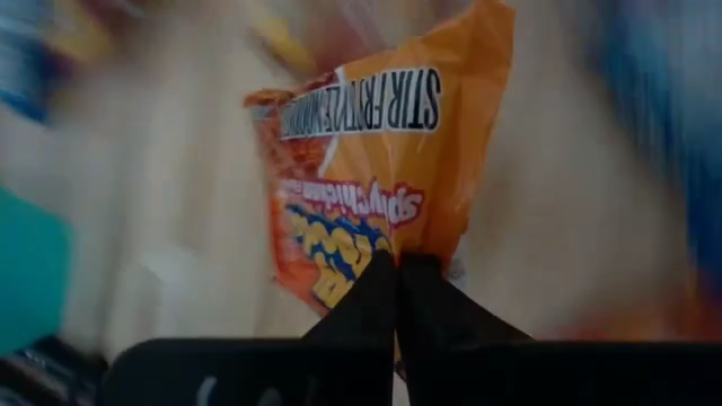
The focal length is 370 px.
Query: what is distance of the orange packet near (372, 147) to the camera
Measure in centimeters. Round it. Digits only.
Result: 11
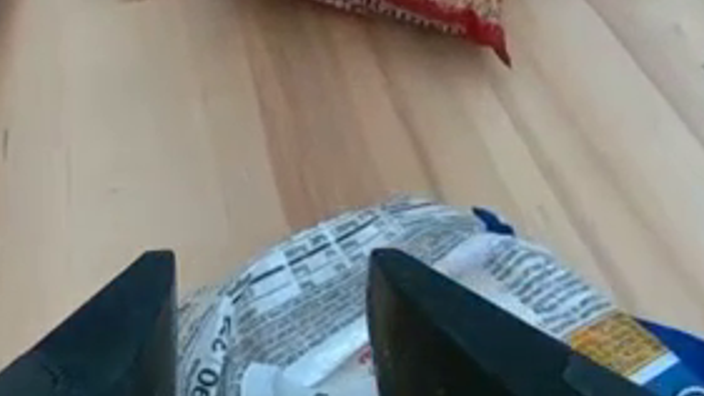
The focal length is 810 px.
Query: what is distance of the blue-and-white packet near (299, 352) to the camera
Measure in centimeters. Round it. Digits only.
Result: 19
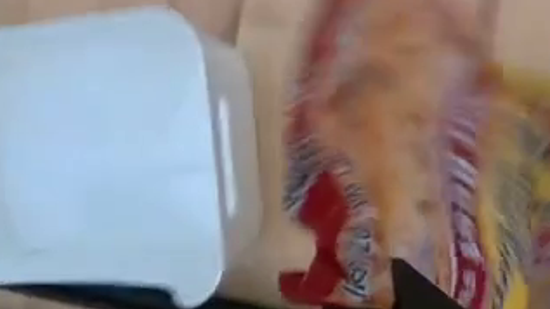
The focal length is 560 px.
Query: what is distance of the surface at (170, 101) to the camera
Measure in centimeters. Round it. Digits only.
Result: 27
